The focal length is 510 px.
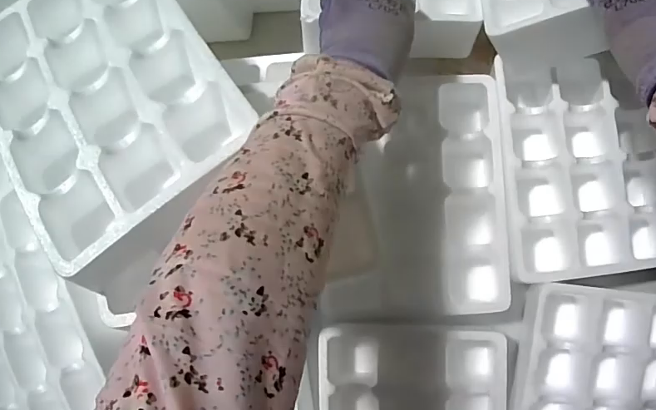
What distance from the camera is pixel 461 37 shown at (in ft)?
1.615

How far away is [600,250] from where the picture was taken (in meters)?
0.476

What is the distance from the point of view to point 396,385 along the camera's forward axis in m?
0.476

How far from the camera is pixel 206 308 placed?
22.9 centimetres

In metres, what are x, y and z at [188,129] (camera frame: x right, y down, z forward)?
(-0.112, -0.056, 0.391)

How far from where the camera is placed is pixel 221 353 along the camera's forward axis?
0.720 feet

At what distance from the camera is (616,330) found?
490 mm

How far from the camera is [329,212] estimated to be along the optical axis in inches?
11.66

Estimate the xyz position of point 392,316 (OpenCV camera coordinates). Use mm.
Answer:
(60, 109, 488)

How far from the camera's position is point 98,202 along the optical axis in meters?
0.380

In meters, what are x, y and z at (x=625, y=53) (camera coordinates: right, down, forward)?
(0.211, -0.111, 0.312)

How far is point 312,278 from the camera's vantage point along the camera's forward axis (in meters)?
0.273
